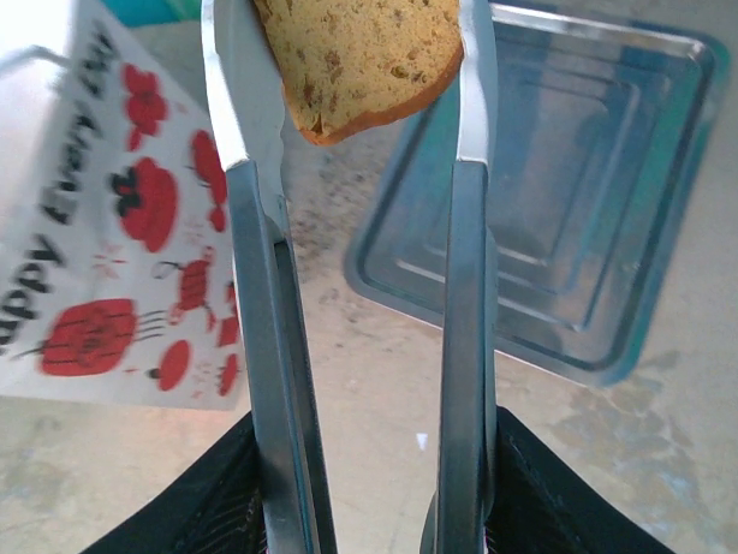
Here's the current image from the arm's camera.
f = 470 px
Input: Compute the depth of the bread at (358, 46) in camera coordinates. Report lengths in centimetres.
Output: 12.2 centimetres
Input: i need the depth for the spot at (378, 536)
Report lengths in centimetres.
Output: 37.6 centimetres
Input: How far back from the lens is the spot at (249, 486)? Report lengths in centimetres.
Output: 7.8 centimetres
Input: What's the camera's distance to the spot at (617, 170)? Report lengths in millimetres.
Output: 421 millimetres
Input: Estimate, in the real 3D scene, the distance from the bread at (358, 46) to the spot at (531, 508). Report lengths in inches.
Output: 4.4 inches
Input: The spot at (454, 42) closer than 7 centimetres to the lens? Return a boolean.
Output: False
